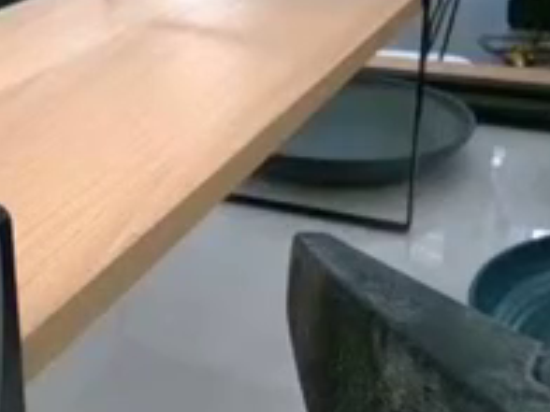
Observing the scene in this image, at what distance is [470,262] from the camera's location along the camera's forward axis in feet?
1.769

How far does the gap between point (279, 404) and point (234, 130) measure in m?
0.150

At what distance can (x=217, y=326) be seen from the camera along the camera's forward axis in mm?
480

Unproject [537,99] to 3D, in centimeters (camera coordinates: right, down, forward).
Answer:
(19.9, -8.6, 77.0)

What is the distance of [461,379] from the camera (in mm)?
74

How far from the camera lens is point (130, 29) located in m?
0.448

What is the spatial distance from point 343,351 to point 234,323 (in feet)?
1.290

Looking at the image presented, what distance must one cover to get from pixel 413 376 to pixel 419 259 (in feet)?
1.528

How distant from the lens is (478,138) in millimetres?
703

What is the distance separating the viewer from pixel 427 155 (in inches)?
25.33

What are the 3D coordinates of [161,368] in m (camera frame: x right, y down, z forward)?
(-0.056, 0.079, 0.448)

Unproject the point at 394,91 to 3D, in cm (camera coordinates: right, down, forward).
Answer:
(9.4, -9.6, 78.5)

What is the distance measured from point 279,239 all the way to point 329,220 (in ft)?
0.130

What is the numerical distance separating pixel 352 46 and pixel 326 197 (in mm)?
191

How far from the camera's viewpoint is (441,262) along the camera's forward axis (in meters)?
0.538

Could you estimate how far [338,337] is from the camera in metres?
0.095

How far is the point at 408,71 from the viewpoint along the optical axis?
0.823 m

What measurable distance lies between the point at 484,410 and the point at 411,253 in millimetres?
480
